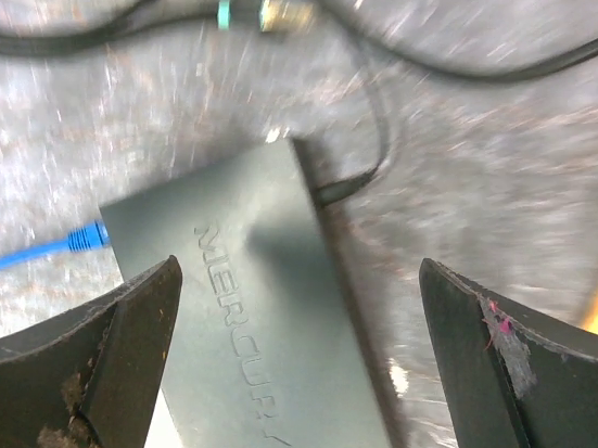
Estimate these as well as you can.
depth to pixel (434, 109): 18 centimeters
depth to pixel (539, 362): 7 centimeters
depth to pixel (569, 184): 17 centimeters
